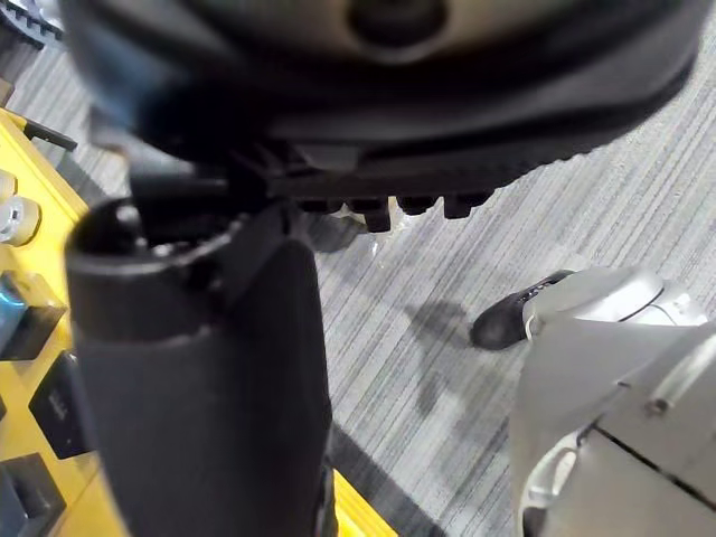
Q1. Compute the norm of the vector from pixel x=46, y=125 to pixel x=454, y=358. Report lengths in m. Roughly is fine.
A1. 1.35 m.

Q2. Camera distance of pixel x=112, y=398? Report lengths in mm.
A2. 45 mm.

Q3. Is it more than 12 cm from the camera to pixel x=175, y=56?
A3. No.

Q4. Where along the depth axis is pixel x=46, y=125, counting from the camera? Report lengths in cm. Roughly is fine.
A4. 101 cm.

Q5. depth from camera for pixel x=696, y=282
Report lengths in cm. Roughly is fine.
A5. 55 cm.

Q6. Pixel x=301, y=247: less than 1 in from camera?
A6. No.

